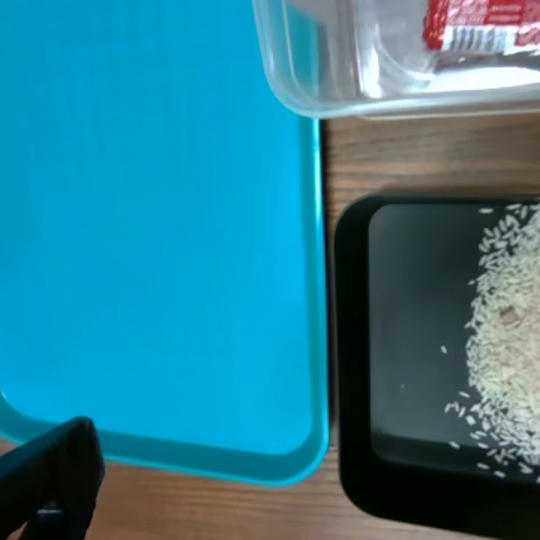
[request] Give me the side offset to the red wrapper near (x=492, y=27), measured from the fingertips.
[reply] right by 2.9 in
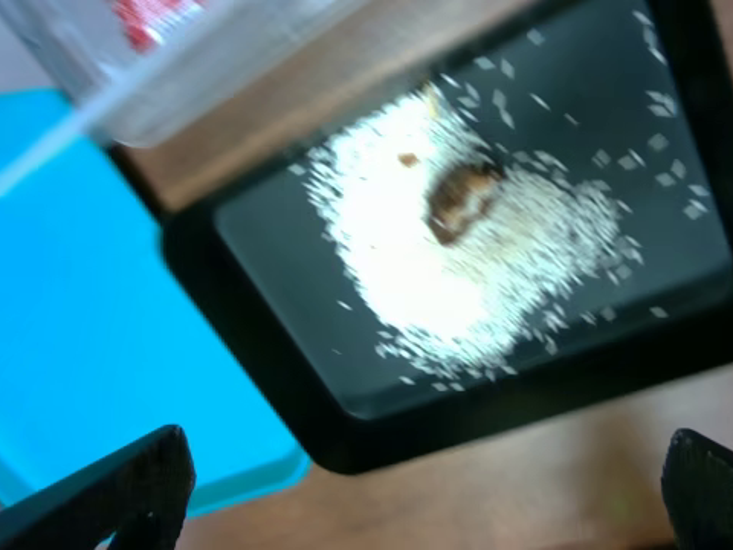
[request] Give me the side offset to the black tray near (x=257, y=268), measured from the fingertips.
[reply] left by 4.0 in
